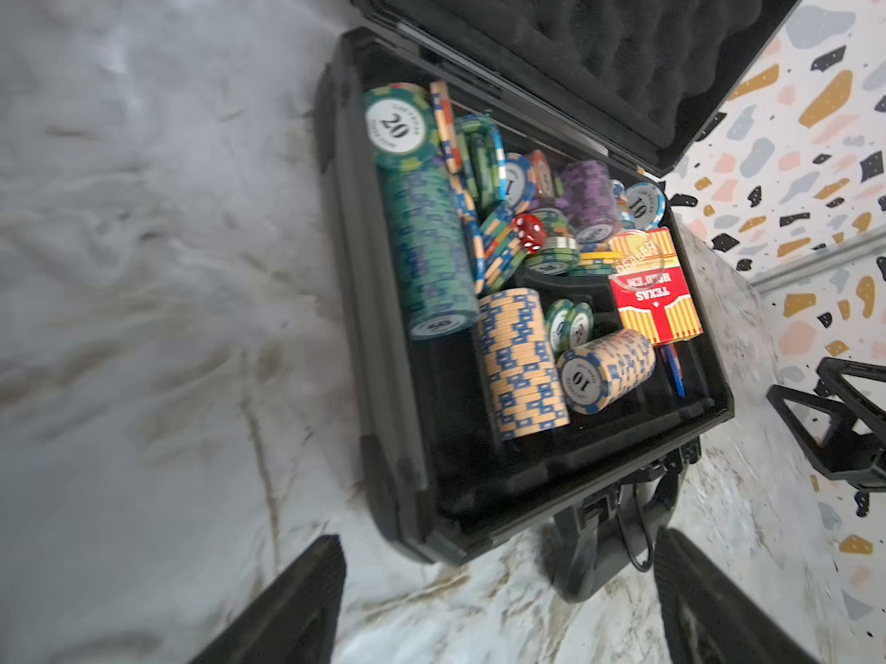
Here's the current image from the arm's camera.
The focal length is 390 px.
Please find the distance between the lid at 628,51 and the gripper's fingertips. about 310 millimetres
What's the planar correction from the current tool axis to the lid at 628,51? 91 millimetres right, then 130 millimetres up
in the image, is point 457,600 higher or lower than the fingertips lower
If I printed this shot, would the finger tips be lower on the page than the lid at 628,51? yes
